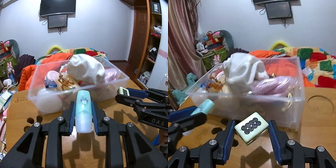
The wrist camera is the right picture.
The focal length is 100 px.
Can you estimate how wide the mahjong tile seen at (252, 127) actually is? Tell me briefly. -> Around 34mm across.
